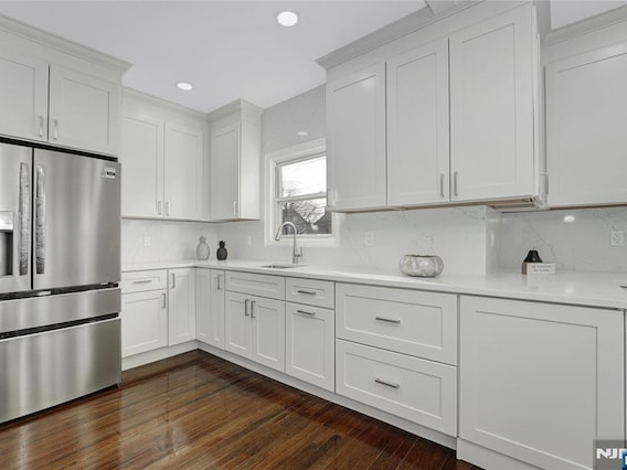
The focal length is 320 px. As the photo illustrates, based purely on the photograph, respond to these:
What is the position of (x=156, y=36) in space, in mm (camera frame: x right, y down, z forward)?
(-1132, -1424, 2291)

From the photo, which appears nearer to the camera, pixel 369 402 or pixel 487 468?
pixel 487 468

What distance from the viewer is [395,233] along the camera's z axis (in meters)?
2.59

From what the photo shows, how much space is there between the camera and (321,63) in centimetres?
258

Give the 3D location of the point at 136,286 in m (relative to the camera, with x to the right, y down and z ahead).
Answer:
(-1.56, 0.45, 2.81)

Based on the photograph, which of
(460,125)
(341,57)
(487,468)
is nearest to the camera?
(487,468)

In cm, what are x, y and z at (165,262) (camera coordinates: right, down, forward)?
(-162, 30, 348)

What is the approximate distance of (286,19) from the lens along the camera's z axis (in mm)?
2124

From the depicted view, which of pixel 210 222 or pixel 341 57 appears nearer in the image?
pixel 341 57

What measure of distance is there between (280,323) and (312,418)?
2.27 feet

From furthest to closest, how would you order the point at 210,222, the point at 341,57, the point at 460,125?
the point at 210,222, the point at 341,57, the point at 460,125

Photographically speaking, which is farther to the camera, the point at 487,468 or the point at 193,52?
the point at 193,52

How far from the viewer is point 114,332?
2512 millimetres

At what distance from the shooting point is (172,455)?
5.55 feet

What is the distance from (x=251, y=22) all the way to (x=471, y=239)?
211 centimetres

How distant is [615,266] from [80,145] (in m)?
3.87

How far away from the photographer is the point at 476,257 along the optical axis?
220cm

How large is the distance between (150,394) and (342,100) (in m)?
2.66

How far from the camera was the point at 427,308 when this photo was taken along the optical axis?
1768 millimetres

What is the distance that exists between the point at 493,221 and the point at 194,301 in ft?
9.19

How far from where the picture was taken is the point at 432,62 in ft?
6.76

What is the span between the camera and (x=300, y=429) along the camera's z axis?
1.93m

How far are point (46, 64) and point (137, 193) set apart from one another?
123cm
